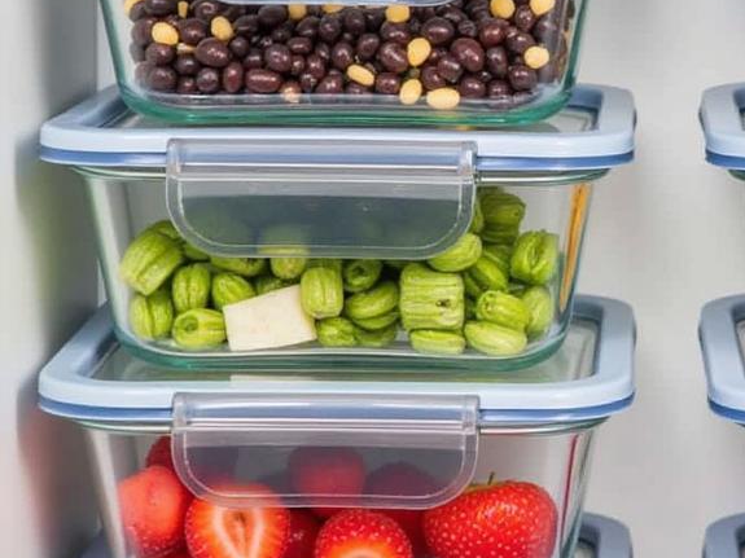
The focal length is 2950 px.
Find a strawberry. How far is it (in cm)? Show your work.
Pixel: (495, 537)
Edge pixels: (429, 545), (556, 531)
Apparent span = sqrt((556 - 429)^2 + (545 - 531)^2) = 128 px
True span ≈ 3.8 cm
Depth = focal length * true span / apparent span = 2950 * 3.8 / 128 = 87.6 cm
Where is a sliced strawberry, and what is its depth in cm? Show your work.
Pixel: (239, 541)
Edge pixels: (185, 543), (289, 537)
Apparent span = sqrt((289 - 185)^2 + (543 - 537)^2) = 104 px
True span ≈ 3.1 cm
Depth = focal length * true span / apparent span = 2950 * 3.1 / 104 = 87.9 cm
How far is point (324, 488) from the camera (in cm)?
86.3
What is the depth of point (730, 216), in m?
0.965
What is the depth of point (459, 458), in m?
0.860
